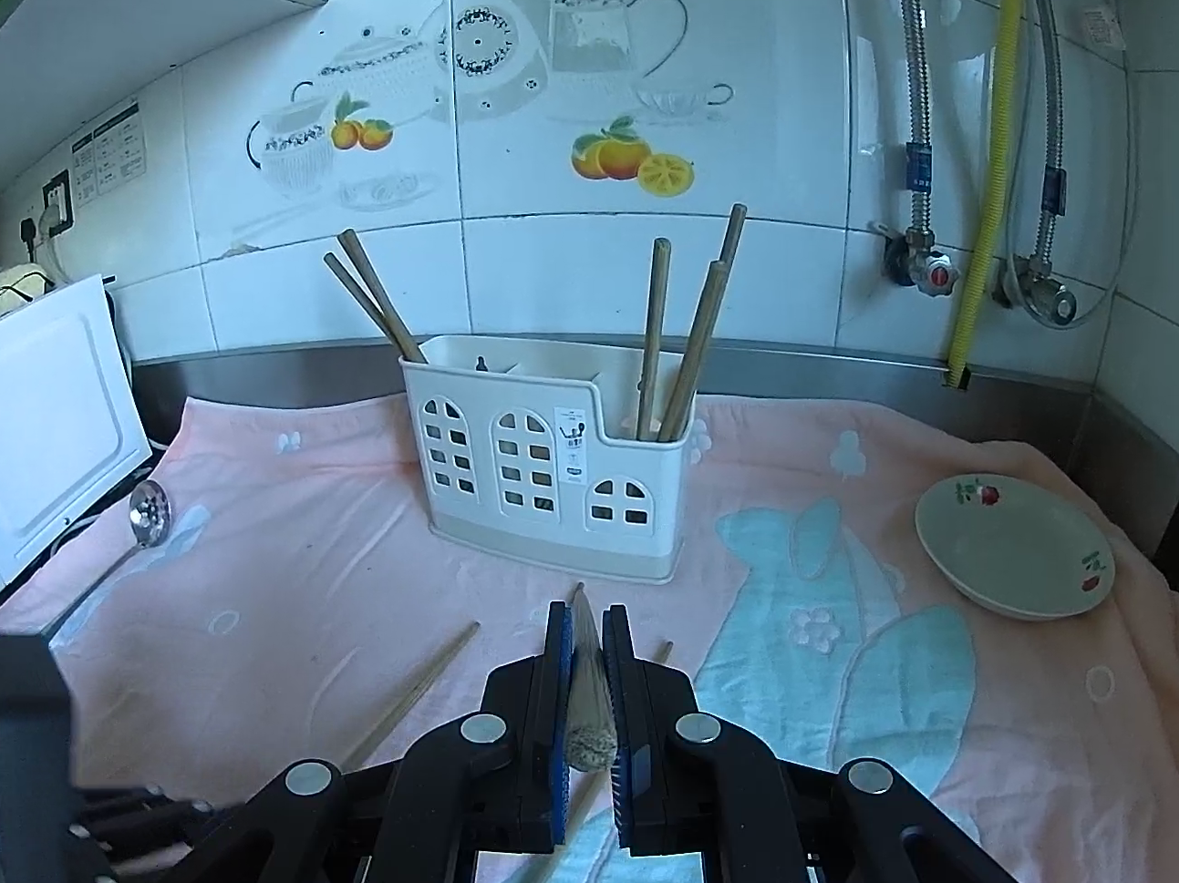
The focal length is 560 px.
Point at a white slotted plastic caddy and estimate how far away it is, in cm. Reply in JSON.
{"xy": [532, 463], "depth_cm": 35.6}
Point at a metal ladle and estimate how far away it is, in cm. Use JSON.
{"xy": [148, 499], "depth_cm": 41.7}
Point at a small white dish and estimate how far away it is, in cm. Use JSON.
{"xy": [1014, 545], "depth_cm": 36.0}
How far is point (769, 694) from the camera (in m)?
0.29
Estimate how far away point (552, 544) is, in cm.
38.4
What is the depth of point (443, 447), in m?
0.38
